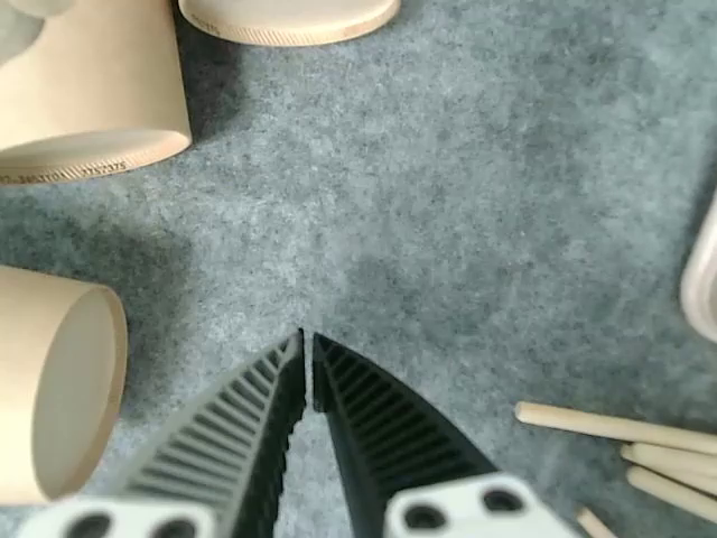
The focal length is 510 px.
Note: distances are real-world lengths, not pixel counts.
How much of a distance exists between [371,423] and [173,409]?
0.275ft

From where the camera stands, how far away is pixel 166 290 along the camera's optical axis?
0.502ft

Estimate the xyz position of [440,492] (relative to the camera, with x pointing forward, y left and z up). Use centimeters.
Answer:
(7.6, -1.4, -3.4)

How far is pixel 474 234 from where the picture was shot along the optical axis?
147 millimetres

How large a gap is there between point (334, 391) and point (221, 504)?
3.6cm

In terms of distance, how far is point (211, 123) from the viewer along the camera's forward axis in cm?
14.8

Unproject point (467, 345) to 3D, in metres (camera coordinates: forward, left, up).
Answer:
(0.149, -0.035, -0.024)

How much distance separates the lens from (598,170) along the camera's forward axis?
144 millimetres

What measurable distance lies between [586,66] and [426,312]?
8.2cm

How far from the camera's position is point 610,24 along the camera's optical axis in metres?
0.140

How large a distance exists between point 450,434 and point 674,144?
10.8 cm

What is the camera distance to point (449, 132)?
0.146 metres

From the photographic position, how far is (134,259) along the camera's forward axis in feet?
0.501

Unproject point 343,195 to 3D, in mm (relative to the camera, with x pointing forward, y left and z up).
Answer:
(147, 1, 20)

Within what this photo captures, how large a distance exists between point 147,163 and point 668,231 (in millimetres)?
150

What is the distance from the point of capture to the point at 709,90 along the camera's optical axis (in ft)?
0.458

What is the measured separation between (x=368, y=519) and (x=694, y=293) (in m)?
0.112

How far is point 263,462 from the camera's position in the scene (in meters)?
0.090
